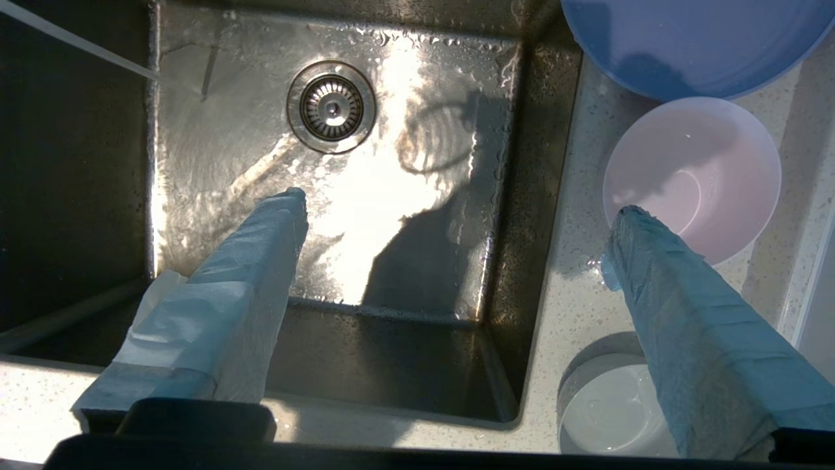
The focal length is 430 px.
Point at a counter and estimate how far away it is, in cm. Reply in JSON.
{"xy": [575, 275], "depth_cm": 34.7}
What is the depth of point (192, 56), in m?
0.544
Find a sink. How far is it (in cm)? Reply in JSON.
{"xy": [326, 215], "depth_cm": 57.3}
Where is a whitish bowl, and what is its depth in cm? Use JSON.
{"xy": [603, 408], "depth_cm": 36.0}
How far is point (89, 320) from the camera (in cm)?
47.8
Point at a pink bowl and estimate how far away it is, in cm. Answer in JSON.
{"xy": [694, 179], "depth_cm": 32.7}
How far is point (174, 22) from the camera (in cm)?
53.5
